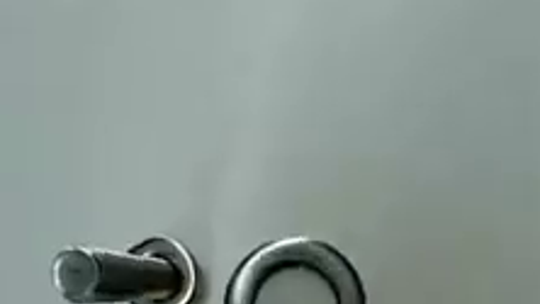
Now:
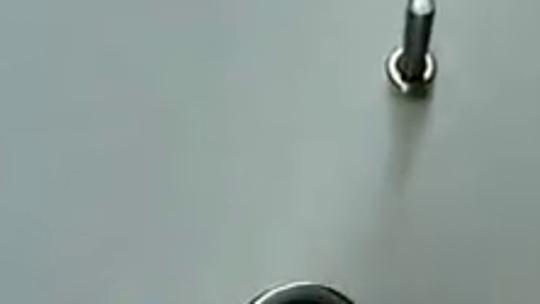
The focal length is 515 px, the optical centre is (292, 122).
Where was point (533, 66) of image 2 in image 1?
[389, 221]
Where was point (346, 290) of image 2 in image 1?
out of view
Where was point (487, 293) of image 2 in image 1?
out of view
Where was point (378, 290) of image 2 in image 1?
out of view
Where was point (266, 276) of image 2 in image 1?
out of view
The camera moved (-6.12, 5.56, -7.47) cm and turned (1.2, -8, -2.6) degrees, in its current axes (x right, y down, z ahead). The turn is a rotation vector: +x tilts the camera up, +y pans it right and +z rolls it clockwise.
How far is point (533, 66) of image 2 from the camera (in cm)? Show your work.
In image 1: (389, 221)
Lens distortion: too large to triangulate
Estimated depth ≈ 20.7 cm
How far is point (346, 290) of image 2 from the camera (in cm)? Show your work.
In image 1: out of view, so can't triangulate
Estimated depth ≈ 18.8 cm
